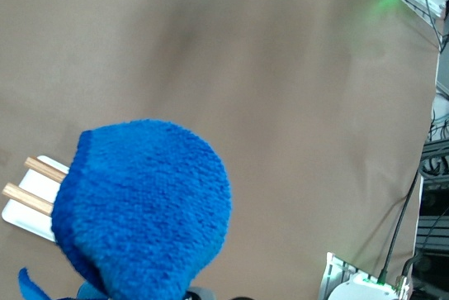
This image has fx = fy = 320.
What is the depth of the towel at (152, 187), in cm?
10.6
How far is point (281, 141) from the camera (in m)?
0.68
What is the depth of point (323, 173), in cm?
71.2
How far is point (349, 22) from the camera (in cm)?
86.3
